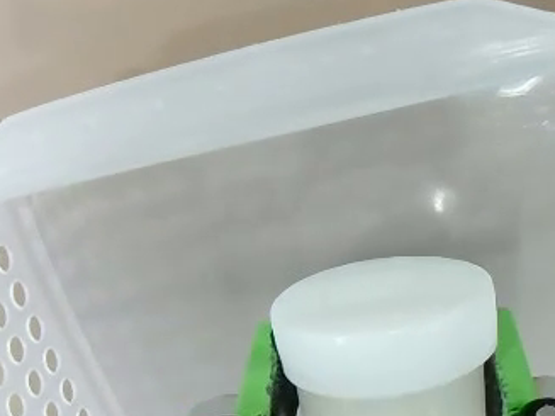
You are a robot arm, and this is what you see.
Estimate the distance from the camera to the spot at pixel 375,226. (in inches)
approximately 6.4 inches
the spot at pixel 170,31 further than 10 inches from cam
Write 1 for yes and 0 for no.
0
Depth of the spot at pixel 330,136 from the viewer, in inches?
approximately 6.1 inches
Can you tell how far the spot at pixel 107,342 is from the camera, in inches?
approximately 7.5 inches
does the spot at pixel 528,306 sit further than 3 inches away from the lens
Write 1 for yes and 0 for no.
1
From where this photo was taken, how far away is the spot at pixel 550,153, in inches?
approximately 5.9 inches
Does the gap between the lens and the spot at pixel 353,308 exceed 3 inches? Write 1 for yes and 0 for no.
1
